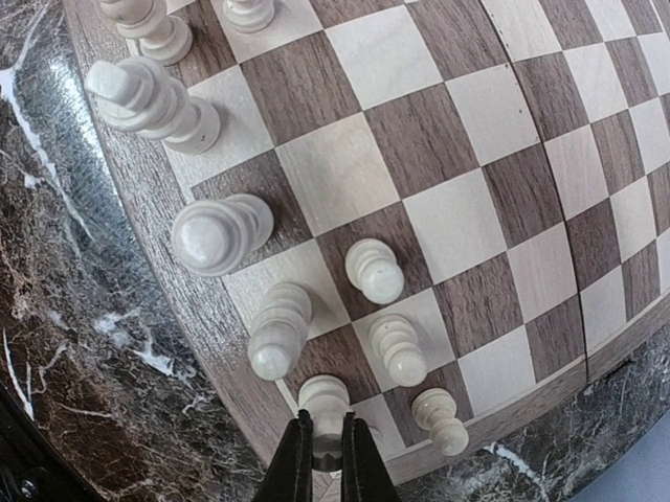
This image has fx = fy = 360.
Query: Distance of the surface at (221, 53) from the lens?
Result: 10.0 cm
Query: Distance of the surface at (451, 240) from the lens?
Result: 11.3 cm
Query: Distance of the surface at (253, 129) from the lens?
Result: 10.5 cm
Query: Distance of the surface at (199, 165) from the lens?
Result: 10.7 cm
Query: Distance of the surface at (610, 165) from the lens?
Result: 11.2 cm
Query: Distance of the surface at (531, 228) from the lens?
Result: 11.4 cm
